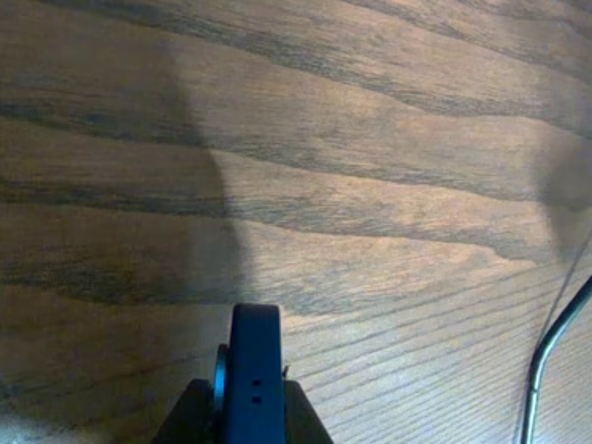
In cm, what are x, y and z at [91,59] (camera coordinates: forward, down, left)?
(7.1, -2.3, 2.9)

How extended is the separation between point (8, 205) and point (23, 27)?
2.4 centimetres

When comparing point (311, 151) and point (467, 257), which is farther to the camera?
point (467, 257)

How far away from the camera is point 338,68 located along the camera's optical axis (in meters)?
0.102

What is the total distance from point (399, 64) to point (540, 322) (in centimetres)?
15.2

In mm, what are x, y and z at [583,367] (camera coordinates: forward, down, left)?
(279, 75, -148)

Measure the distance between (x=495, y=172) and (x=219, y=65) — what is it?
3.94 inches

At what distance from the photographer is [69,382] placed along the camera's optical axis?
8.6 cm

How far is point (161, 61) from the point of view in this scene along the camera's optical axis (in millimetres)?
78

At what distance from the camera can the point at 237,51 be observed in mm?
86

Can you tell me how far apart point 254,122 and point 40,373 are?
0.186ft

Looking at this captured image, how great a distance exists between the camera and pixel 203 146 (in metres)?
0.088

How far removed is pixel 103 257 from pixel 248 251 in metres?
0.030

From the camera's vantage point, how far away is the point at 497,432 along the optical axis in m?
0.233

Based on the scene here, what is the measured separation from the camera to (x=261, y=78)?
3.57 inches

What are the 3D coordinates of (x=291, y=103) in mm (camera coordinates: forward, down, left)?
(97, -22, 1)

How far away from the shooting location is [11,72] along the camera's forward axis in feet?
0.213

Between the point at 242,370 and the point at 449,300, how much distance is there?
0.341 ft

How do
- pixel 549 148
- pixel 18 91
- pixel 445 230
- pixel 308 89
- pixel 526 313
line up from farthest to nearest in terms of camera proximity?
pixel 526 313
pixel 549 148
pixel 445 230
pixel 308 89
pixel 18 91

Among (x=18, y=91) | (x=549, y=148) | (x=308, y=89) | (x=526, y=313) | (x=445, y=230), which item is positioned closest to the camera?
(x=18, y=91)

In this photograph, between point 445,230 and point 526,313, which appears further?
point 526,313

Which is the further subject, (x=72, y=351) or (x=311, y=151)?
(x=311, y=151)

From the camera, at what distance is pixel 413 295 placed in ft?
0.489
